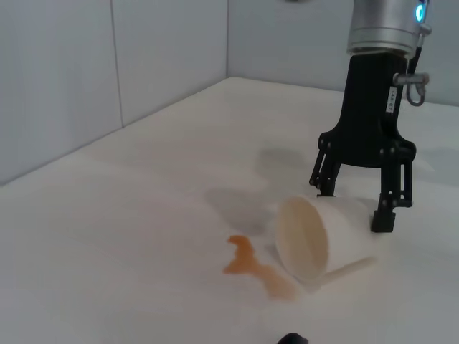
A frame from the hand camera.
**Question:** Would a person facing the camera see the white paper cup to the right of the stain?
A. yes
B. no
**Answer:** B. no

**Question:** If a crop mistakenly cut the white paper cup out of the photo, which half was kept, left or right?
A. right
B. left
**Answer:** B. left

